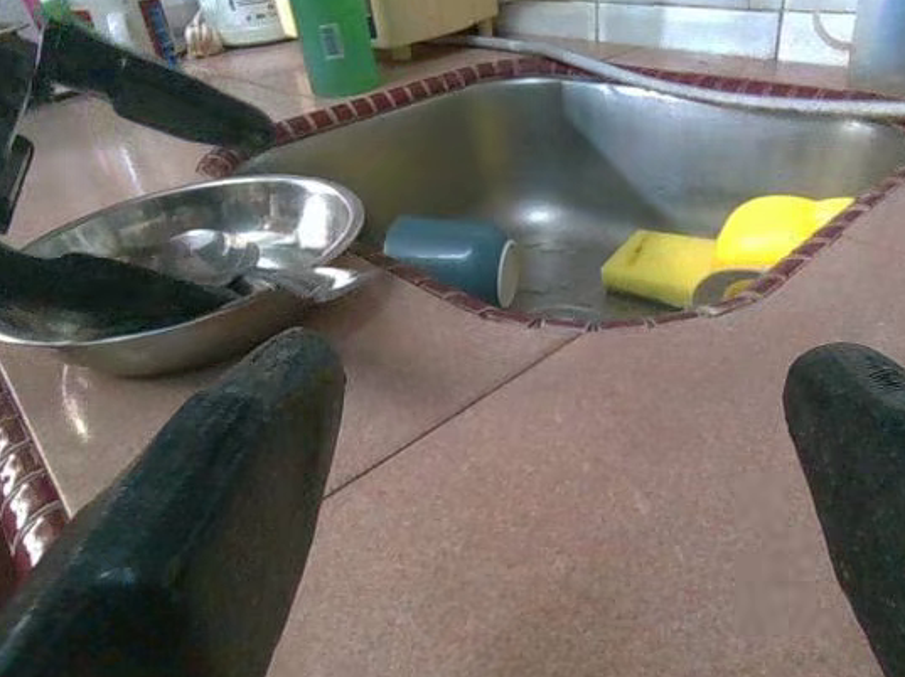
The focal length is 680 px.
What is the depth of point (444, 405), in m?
0.213
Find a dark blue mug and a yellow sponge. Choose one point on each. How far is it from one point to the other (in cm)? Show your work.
Dark blue mug: at (469, 255), depth ≈ 49.2 cm
Yellow sponge: at (659, 266), depth ≈ 51.7 cm
Offset in the image plane ≈ 14.3 cm
Depth offset = 51.7 − 49.2 = 2.5 cm
Straight-line distance = √(offset in the image plane² + depth offset²) = √(14.3² + 2.5²) = 14.5 cm
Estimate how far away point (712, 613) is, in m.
0.145
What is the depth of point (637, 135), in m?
0.548
